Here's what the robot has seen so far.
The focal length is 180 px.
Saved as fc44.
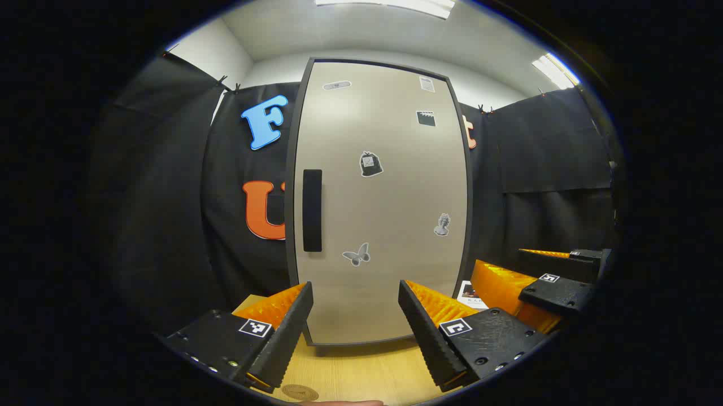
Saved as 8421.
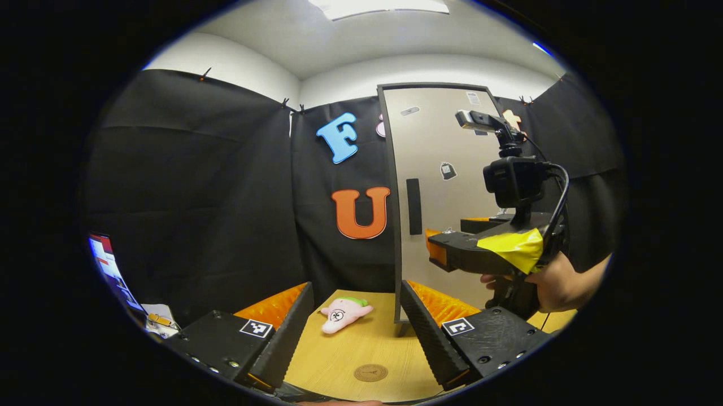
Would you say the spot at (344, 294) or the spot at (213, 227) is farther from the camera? spot at (344, 294)
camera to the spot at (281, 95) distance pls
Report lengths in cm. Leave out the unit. 127.9
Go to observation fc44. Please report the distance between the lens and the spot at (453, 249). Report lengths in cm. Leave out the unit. 35.3
